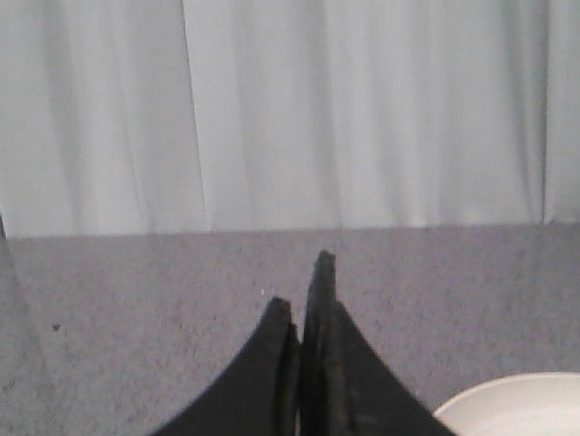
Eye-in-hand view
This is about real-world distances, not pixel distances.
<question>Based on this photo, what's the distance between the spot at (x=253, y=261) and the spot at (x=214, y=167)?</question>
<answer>14.8 centimetres</answer>
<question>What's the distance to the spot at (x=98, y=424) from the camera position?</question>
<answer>43.9 centimetres</answer>
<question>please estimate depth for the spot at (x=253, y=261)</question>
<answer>69.0 centimetres</answer>
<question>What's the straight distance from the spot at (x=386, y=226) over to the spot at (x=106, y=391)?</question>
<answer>41.9 centimetres</answer>
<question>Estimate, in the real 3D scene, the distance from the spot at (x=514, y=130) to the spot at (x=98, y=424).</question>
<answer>55.6 centimetres</answer>
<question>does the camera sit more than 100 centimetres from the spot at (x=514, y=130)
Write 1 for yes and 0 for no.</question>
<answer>0</answer>
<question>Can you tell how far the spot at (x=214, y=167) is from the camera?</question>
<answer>76.0 centimetres</answer>
